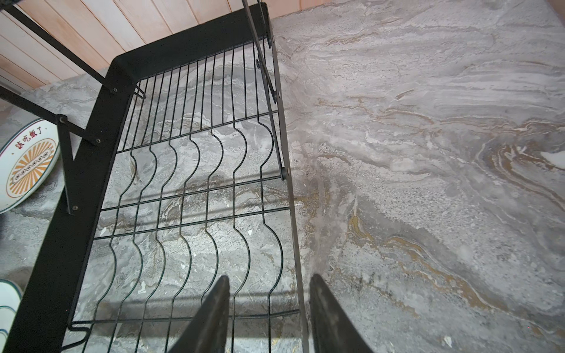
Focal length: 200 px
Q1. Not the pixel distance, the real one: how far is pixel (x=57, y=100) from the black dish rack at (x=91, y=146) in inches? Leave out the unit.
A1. 14.4

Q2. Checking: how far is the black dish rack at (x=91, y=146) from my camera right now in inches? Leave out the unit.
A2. 11.4

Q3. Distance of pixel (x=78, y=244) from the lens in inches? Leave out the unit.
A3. 10.0

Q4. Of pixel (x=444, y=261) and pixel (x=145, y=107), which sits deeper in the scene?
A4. pixel (x=145, y=107)

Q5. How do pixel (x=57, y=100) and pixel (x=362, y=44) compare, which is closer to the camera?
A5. pixel (x=362, y=44)

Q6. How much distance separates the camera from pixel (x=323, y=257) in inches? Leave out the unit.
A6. 8.1

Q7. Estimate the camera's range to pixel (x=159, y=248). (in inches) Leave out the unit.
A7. 10.4

